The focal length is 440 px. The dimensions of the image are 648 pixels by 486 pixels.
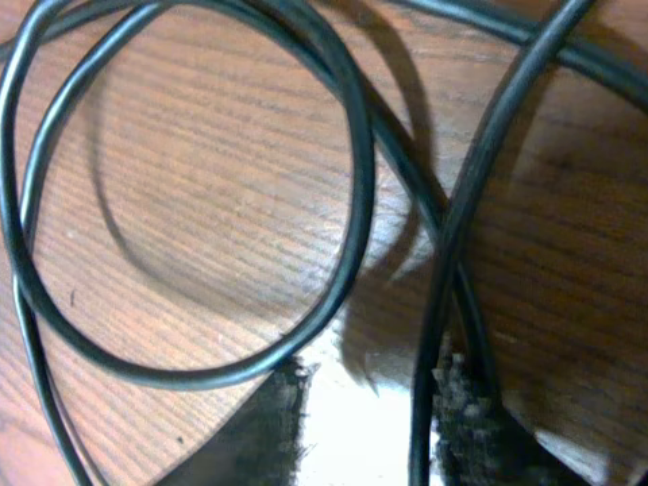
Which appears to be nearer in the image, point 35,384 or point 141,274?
point 141,274

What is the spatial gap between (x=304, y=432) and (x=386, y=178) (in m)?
0.07

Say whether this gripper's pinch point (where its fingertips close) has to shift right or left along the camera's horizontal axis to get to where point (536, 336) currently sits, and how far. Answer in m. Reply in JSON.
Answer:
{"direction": "right", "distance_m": 0.034}

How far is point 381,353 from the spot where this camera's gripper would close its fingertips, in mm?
13

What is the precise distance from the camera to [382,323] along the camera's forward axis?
0.331 feet

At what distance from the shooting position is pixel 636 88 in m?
0.07

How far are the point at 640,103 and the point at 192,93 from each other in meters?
0.10

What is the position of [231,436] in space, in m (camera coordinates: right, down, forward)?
(-0.014, 0.030, 0.069)

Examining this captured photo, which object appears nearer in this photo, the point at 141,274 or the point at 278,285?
the point at 278,285

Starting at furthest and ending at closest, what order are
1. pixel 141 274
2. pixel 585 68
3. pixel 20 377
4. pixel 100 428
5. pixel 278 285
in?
pixel 20 377
pixel 100 428
pixel 141 274
pixel 278 285
pixel 585 68

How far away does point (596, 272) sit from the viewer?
7.5 cm

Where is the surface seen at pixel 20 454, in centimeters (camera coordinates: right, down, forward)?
(-14.3, 10.0, 22.0)

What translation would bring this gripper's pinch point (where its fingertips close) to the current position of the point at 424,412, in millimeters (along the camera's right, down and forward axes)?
(14, 3, 2)

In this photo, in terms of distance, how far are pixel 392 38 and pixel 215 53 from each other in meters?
0.05

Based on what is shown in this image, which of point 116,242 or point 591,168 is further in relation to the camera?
point 116,242

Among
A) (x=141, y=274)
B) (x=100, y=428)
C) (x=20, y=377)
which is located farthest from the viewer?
(x=20, y=377)

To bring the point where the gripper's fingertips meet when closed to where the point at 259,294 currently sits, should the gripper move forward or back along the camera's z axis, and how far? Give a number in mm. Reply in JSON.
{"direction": "forward", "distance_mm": 25}

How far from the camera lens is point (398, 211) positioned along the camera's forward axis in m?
0.09

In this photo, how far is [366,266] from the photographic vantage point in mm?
100

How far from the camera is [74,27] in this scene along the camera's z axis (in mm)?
139

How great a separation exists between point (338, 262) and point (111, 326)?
0.10 m

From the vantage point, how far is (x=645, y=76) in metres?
0.07

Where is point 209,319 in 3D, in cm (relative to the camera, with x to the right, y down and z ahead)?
(-3.3, 2.2, 13.2)

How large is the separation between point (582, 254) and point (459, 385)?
3.4 centimetres

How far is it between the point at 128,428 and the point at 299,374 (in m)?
0.09

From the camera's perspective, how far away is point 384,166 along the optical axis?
93mm

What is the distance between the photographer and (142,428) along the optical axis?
0.16 m
